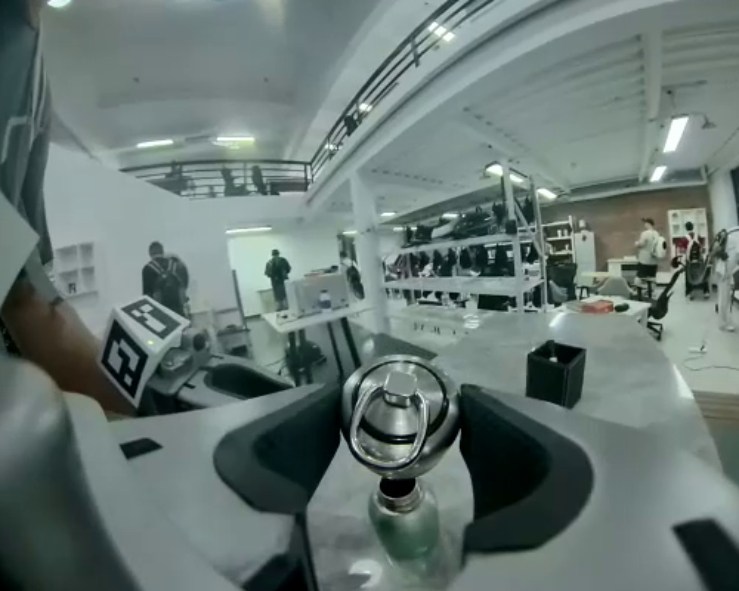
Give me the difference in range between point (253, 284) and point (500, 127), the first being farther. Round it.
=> 3.3 m
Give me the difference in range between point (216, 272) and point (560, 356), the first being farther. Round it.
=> 2.7 m
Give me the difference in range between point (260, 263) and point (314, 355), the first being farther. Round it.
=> 2.9 m
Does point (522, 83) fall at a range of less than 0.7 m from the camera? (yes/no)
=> no
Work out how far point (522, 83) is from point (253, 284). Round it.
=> 6.2 m
